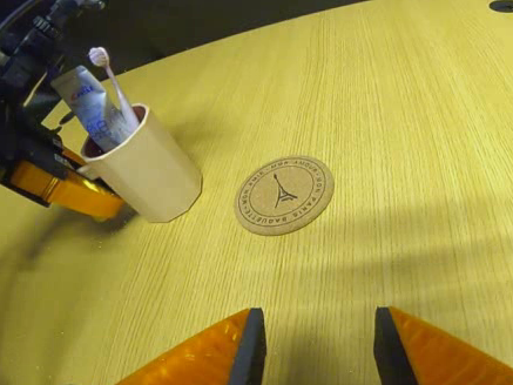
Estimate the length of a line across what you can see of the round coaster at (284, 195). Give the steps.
Physical size ≈ 8.7 cm
Edges: (239, 217), (329, 172)
Size in pixels = √((329 − 239)² + (217 − 172)²) = 101 px
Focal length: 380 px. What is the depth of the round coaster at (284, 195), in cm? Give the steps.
Distance = focal length × physical size ÷ size in pixels = 380 × 8.7 ÷ 101 = 32.7 cm
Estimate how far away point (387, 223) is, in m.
0.257
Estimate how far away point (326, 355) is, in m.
0.194
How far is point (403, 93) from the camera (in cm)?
36.9
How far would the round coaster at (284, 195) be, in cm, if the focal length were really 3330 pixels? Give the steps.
Distance = focal length × physical size ÷ size in pixels = 3330 × 8.7 ÷ 101 = 286.8 cm
